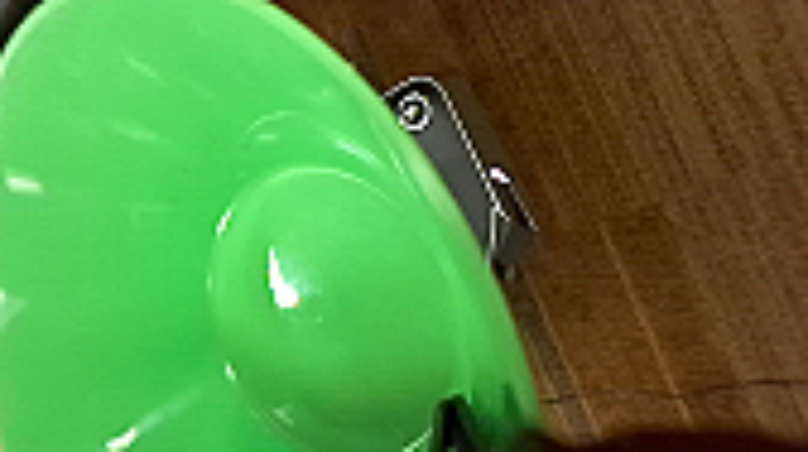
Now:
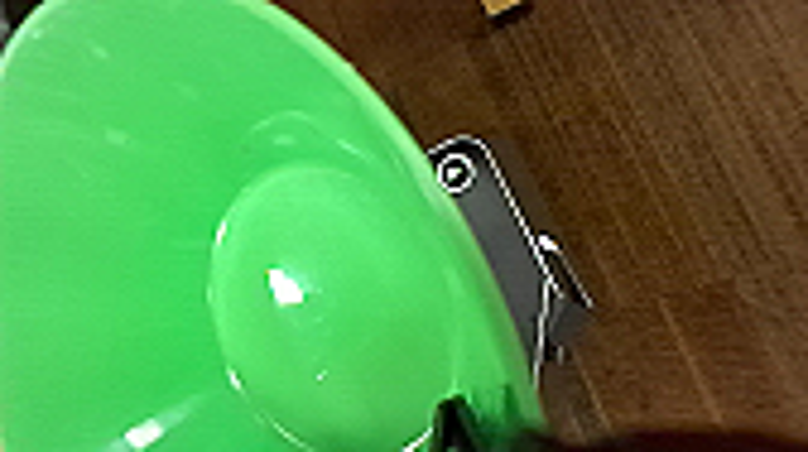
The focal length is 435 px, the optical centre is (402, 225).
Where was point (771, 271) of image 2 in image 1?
[694, 193]
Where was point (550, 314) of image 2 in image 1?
[498, 237]
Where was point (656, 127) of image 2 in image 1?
[600, 64]
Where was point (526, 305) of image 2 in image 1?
[478, 229]
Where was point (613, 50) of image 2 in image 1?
out of view
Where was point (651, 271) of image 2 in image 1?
[593, 198]
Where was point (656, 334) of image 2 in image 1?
[596, 253]
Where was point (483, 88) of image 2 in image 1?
[441, 27]
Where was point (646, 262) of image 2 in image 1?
[589, 190]
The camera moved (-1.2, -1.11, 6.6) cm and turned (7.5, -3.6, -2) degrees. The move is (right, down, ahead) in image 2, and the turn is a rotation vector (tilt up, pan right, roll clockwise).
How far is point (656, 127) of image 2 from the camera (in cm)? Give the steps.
Same point in image 1: (600, 64)
Lens distortion: small
Corrected for the turn = (600, 64) rotated by (-7.5, 3.6, 2) degrees = (630, 129)
Parallax in x = 630 - 656 = -26 px
Pixels from centre = 630 - 402 = 228 px
Depth = (focal length · move right - pixels from centre · move ahead) / parallax = (435 · (-1.2) - 228 · 6.6) / (-26) = (-522 - 1504.8) / (-26) = -2026.8 / (-26) = 78.0 cm
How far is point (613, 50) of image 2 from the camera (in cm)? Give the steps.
Same point in image 1: out of view, so can't triangulate
Depth ≈ 79.8 cm
